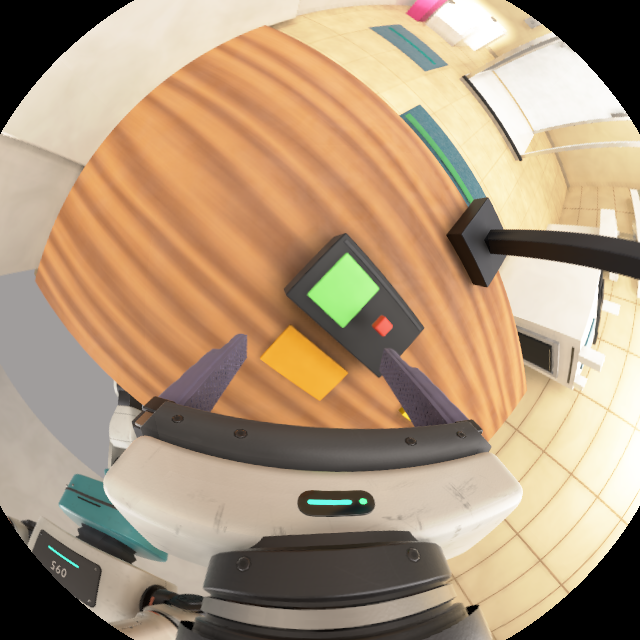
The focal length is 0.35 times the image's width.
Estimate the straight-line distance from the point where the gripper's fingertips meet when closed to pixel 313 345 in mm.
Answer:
77

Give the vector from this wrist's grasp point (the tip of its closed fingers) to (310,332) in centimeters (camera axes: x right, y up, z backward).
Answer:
(-0.8, 1.6, -7.8)

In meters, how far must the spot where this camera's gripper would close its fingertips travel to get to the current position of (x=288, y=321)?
0.082

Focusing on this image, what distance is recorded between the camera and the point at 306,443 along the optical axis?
2.51 inches

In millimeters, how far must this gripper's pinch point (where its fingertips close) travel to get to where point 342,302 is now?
63

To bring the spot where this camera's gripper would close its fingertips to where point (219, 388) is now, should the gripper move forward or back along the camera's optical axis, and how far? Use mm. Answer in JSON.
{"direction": "back", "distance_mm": 73}

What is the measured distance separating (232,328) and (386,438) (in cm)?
23.4

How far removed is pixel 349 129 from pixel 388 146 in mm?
60

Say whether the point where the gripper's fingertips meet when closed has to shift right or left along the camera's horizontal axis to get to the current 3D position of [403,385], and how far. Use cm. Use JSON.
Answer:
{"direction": "right", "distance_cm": 6.6}

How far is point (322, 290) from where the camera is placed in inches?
8.78

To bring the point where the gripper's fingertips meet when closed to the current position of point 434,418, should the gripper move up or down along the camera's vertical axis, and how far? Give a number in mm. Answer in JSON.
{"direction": "down", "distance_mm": 24}

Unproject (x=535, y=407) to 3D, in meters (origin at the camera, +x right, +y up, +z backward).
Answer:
(1.589, -0.645, -1.001)

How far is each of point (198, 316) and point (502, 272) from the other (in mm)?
1890

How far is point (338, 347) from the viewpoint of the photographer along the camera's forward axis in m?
0.298

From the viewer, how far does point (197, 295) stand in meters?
0.240

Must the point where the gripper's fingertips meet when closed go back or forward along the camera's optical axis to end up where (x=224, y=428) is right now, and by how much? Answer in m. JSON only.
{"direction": "back", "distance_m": 0.142}

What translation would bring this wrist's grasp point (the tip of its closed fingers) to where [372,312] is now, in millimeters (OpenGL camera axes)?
(64, 40, -41)

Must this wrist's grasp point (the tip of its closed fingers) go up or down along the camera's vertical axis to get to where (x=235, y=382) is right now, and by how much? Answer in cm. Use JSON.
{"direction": "down", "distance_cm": 5.3}

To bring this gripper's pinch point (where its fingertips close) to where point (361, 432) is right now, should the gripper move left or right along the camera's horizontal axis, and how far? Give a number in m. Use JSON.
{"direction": "right", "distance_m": 0.019}

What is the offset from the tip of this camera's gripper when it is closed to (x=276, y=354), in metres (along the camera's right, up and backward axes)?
(-0.050, -0.012, -0.069)
